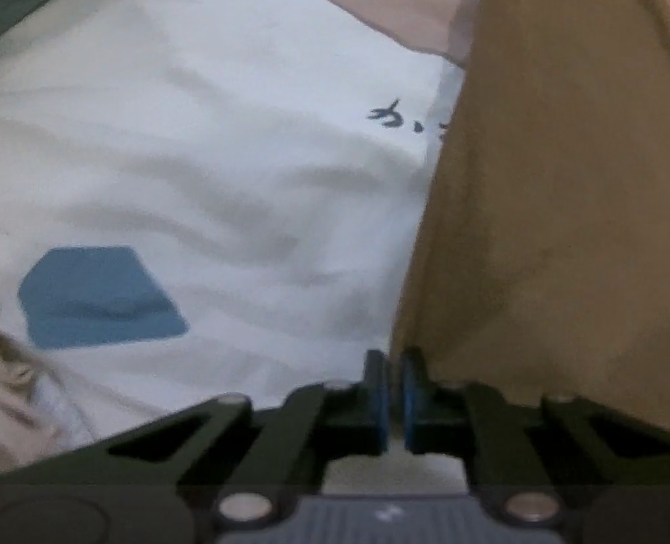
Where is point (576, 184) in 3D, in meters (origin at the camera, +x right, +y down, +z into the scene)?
(0.101, -0.037, 0.184)

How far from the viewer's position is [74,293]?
17.0 centimetres

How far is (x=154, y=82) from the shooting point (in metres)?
0.19

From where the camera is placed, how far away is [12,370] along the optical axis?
0.527 feet

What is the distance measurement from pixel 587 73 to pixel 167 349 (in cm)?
22.1

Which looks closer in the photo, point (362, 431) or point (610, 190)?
point (362, 431)

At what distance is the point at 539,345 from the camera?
6.72 inches

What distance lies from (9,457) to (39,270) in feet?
0.25

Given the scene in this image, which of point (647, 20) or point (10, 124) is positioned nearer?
point (10, 124)

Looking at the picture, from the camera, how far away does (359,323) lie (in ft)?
0.57

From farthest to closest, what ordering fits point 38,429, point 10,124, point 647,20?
point 647,20 > point 10,124 > point 38,429

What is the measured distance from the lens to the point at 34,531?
0.05 metres

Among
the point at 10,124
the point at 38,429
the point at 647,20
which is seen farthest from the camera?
the point at 647,20

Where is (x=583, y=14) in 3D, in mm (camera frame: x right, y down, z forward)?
(128, -135, 203)

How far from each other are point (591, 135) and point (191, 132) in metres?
0.17

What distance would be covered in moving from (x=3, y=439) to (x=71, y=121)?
0.13 metres

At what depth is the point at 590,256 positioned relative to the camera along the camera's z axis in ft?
0.58

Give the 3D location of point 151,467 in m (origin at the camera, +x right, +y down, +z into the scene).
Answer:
(-0.030, 0.031, 0.069)

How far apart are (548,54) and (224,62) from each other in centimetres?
14.9

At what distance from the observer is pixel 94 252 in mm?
173

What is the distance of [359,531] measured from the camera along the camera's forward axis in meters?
0.05

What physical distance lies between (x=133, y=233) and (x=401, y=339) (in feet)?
0.35
